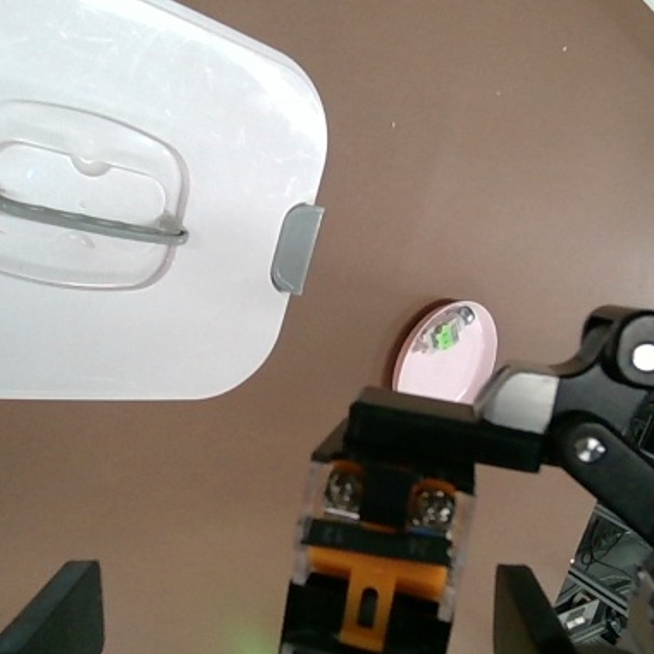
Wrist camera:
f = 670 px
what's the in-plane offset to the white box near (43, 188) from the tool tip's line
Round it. Translate 15 cm left and 13 cm up.
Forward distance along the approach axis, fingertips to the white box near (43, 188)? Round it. 20 cm in the pointing direction.
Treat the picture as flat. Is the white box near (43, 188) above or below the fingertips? The white box near (43, 188) appears above the fingertips in the picture.
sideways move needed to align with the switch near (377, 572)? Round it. Just about 2 cm right.
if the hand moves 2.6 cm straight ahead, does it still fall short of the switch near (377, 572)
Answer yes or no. Yes
